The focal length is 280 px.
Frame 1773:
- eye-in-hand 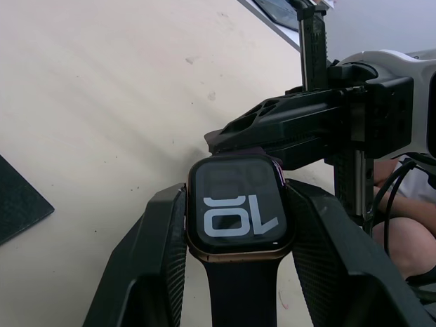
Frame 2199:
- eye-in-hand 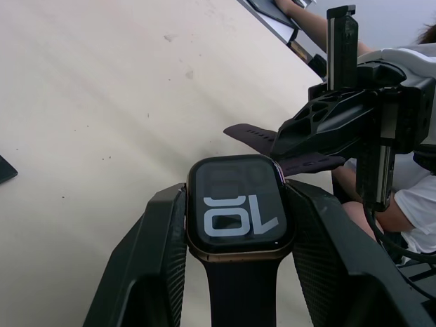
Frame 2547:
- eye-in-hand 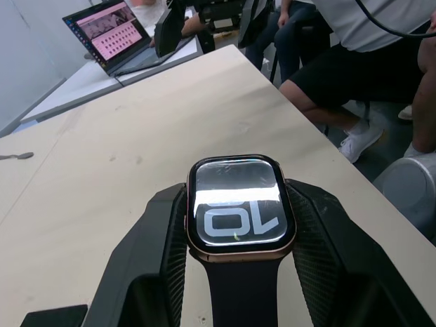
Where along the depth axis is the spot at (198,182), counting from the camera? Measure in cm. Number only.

10.0

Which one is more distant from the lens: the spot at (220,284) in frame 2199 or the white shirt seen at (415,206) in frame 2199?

white shirt seen at (415,206) in frame 2199

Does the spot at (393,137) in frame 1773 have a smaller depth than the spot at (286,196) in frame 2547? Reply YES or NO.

NO

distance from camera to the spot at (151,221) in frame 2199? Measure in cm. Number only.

7.1

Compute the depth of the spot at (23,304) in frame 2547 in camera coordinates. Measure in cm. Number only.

28.3

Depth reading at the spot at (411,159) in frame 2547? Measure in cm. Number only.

42.0

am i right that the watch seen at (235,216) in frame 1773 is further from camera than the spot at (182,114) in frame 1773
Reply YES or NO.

NO

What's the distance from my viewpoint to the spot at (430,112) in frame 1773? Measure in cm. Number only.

12.1

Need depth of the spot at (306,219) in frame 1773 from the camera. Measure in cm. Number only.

7.6

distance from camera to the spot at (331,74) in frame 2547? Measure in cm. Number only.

98.4

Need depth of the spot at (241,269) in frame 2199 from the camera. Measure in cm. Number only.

8.5

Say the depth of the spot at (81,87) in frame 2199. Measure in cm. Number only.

20.5

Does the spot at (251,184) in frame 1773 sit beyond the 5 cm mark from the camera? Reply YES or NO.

YES

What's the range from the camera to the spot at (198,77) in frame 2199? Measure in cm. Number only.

31.1

